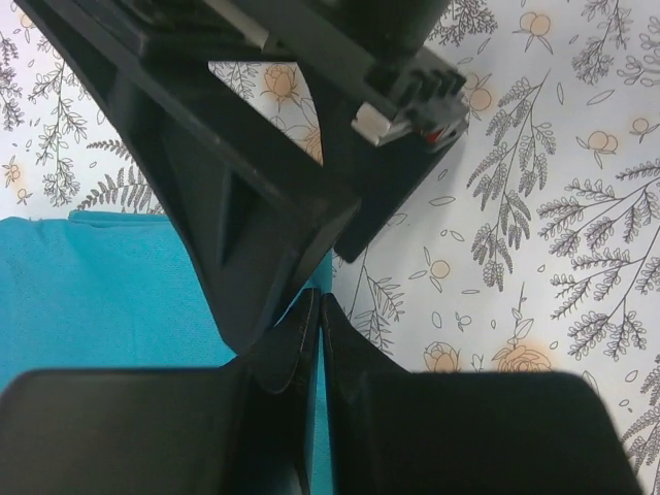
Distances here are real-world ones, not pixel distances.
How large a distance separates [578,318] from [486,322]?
0.043m

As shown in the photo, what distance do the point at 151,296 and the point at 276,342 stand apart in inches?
6.01

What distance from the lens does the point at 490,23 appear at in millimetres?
207

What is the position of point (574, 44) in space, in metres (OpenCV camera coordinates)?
(0.127, -0.104, 0.200)

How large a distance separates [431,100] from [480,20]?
0.428 feet

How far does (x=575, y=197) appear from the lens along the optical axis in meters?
0.197

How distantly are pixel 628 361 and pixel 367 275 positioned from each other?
130 millimetres

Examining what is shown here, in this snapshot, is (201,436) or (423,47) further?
(423,47)

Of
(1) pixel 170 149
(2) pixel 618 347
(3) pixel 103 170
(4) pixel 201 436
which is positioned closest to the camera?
(4) pixel 201 436

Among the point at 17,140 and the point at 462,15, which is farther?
the point at 17,140

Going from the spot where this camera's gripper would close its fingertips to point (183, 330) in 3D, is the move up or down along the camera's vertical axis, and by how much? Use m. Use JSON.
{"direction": "down", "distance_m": 0.025}

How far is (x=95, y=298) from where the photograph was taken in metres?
0.228

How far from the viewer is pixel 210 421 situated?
0.031m

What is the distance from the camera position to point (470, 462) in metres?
0.029

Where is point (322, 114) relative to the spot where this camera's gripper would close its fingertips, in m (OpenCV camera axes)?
(0.002, -0.082, 0.039)

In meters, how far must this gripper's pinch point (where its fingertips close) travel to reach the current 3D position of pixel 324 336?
0.046

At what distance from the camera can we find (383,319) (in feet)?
0.680

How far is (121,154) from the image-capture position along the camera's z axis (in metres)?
0.234

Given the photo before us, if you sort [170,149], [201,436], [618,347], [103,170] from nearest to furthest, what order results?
[201,436]
[170,149]
[618,347]
[103,170]

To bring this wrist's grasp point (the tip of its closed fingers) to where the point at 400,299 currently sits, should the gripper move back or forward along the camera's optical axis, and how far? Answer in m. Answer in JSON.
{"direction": "forward", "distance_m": 0.057}

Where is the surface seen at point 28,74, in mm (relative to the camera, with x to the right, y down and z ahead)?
(-180, -108, 246)

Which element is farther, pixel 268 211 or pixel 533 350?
pixel 533 350

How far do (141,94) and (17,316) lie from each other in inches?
8.11

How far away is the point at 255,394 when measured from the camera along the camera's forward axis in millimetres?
38

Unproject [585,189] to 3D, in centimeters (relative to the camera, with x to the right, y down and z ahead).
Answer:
(12.9, -3.0, 19.6)

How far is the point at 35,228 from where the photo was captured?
23.4 cm

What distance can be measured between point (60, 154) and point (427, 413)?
0.902 feet
